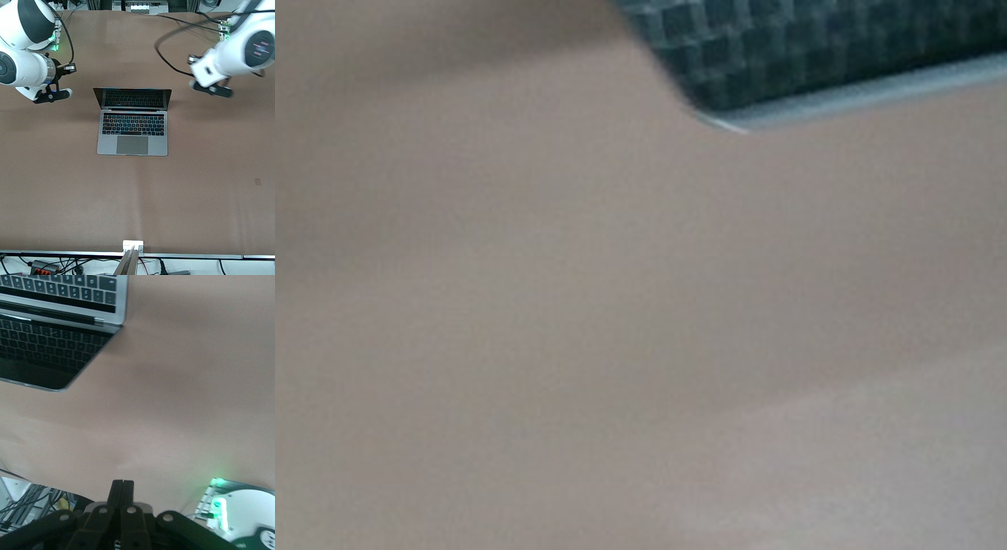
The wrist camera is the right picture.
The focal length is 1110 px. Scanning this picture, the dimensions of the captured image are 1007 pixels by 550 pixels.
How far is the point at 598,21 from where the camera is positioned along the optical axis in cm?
44.3

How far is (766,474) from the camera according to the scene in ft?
1.98

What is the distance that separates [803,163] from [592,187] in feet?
0.32

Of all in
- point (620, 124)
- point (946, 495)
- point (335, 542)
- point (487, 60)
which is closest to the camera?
point (487, 60)

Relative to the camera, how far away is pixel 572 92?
1.498 ft

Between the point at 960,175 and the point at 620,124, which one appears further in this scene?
the point at 960,175

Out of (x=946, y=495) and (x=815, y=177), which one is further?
(x=946, y=495)

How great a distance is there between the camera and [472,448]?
54.1 cm

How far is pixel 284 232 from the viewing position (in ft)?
1.49

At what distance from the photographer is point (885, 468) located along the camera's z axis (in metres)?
0.63

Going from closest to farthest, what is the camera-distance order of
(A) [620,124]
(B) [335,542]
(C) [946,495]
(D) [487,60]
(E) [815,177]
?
(D) [487,60], (A) [620,124], (E) [815,177], (B) [335,542], (C) [946,495]

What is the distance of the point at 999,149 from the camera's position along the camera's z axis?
529 millimetres

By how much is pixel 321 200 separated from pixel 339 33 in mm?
72

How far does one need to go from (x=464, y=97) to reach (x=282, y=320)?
129 mm

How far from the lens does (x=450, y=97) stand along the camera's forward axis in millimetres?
443

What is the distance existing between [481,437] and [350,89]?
0.19 metres

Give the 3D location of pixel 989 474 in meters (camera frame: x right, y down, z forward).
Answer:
(0.201, 0.116, 0.652)

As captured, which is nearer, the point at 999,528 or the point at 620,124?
the point at 620,124

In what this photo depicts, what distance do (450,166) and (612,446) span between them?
18.1 cm

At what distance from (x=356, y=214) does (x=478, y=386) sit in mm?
109

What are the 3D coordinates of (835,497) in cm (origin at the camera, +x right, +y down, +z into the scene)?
(10.9, 12.6, 62.8)

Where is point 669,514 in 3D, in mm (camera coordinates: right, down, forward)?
(15, 131, 601)

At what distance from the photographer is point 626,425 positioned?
0.56 m
